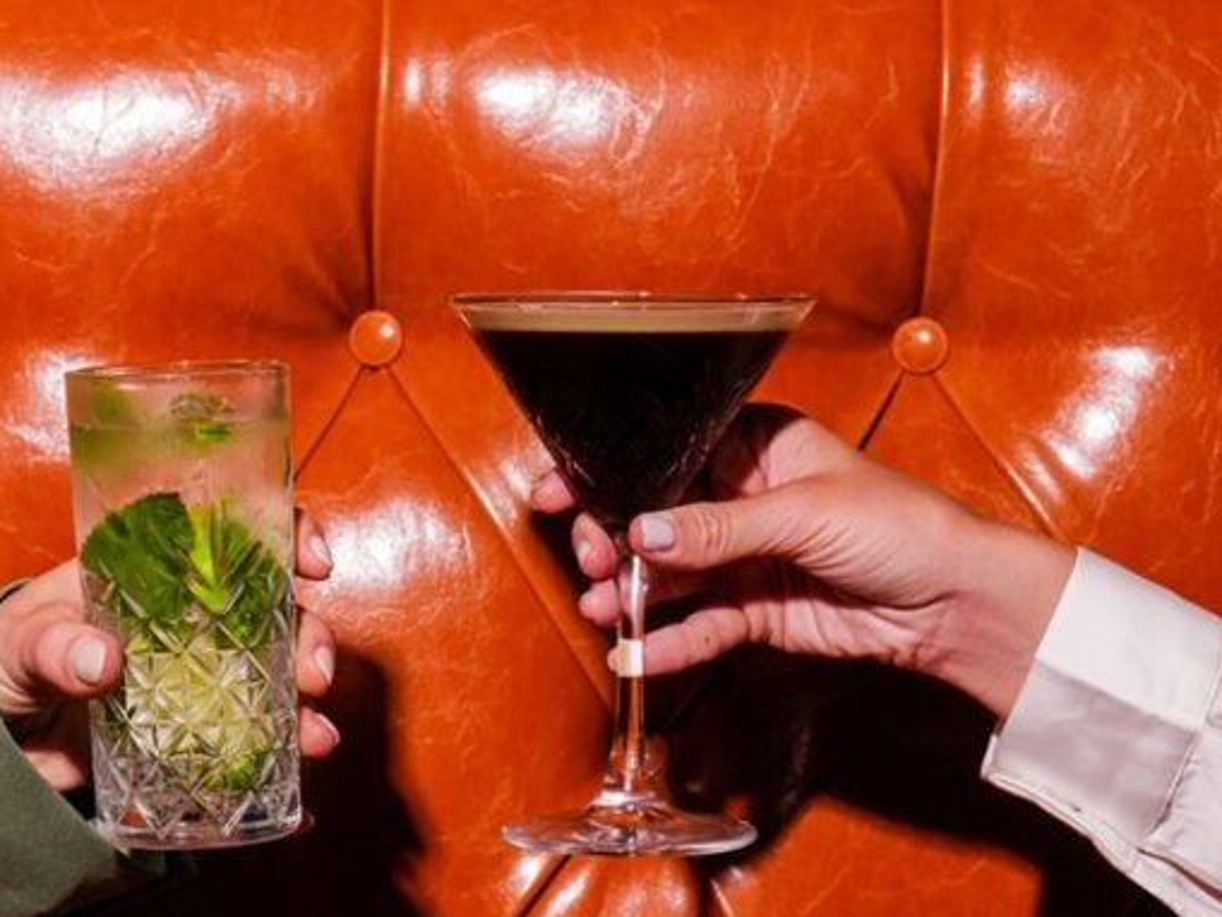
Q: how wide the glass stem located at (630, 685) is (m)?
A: 0.008 metres
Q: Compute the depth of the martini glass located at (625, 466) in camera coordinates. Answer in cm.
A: 120.1 centimetres
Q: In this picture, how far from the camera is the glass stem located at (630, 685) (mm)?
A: 1224 millimetres
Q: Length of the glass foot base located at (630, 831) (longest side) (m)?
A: 0.078 metres
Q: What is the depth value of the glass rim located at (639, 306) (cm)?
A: 114.5 centimetres
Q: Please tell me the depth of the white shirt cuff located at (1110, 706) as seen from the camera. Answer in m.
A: 1.253 metres
